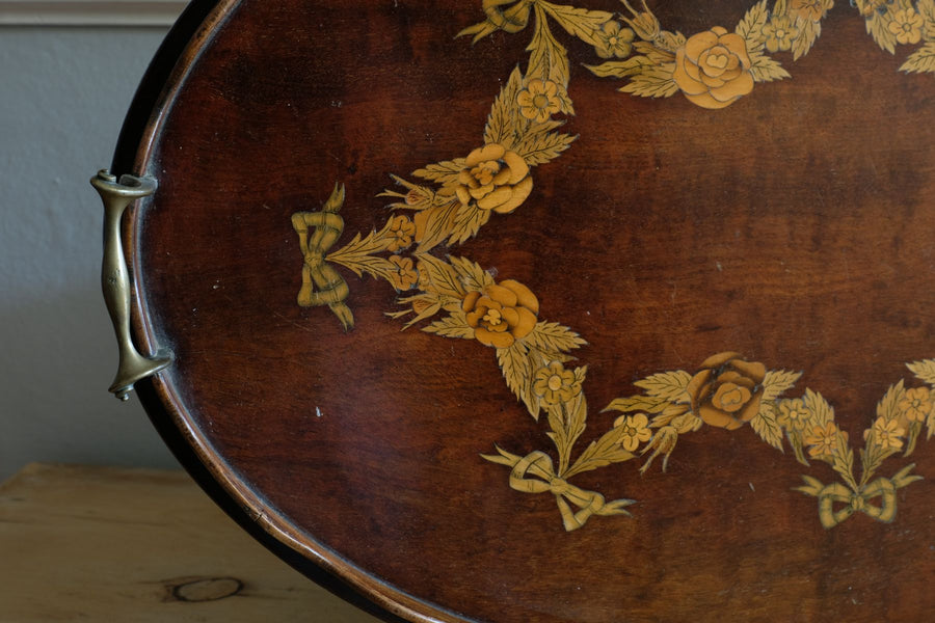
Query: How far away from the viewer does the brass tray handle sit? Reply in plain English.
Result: Its depth is about 0.608 m.
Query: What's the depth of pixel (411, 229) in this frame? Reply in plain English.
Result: Roughly 0.626 m from the viewpoint.
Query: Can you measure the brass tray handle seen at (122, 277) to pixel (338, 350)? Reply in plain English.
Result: ~0.114 m
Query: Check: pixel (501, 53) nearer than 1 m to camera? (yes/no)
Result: Yes
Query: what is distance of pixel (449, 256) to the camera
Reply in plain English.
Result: That's 0.629 m.
